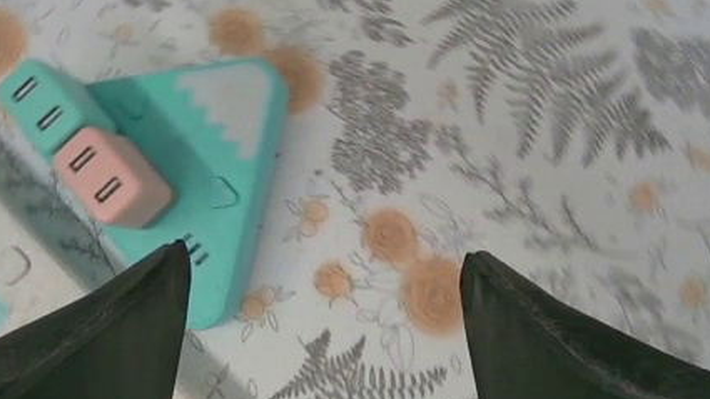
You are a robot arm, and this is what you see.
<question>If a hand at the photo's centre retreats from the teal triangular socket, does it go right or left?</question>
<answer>Right.</answer>
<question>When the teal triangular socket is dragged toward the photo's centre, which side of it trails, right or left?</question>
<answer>Left.</answer>
